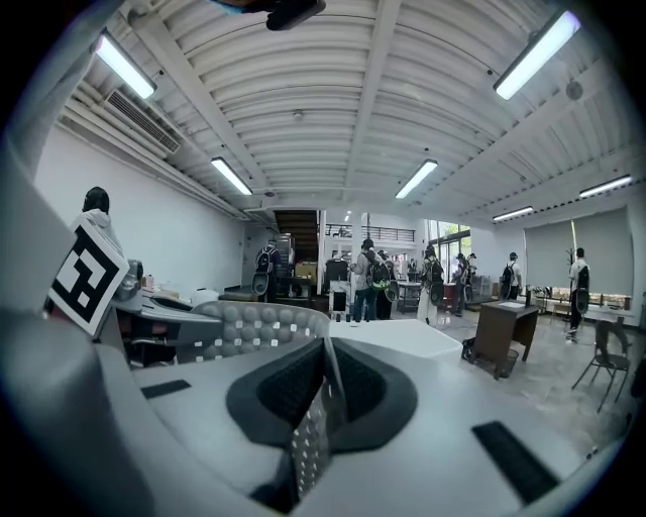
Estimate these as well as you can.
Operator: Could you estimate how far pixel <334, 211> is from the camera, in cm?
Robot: 389.6 centimeters
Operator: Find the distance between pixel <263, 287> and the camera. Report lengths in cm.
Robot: 281.3 centimeters
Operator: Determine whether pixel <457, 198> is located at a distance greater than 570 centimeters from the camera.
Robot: No
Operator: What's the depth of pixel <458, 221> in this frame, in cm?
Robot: 343.6 centimeters
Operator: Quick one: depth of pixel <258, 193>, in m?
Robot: 2.976 meters
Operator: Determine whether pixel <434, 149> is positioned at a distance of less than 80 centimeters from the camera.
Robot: No
